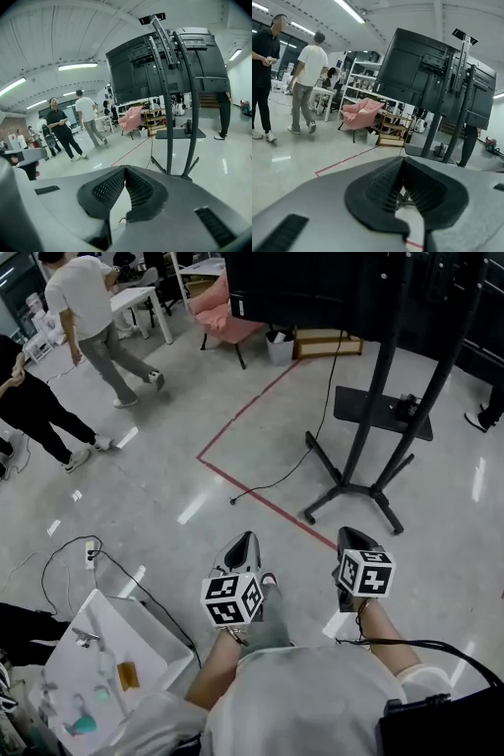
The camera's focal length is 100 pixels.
Q1. I need to know if the point at (467, 165) is closer than 3 meters to the camera.
[A] No
[B] Yes
A1. [B] Yes

Q2. the point at (484, 150) further than 1.6 meters from cam
[A] No
[B] Yes
A2. [B] Yes

Q3. is the stand at (463, 112) more distant from the lens than the point at (493, 155)
[A] Yes
[B] No
A3. [B] No

Q4. Tell me the distance from the viewpoint to the point at (465, 29).
[A] 1.77 meters
[B] 0.95 meters
A4. [B] 0.95 meters

Q5. please estimate depth for the point at (347, 107)
[A] 4.35 meters
[B] 2.24 meters
A5. [B] 2.24 meters

Q6. Is the camera more than 2 meters away from the point at (415, 50)?
[A] Yes
[B] No
A6. [B] No

Q7. What's the range from the camera to the point at (488, 116)?
[A] 0.63 meters
[B] 1.05 meters
[C] 2.84 meters
[D] 1.72 meters
A7. [A] 0.63 meters

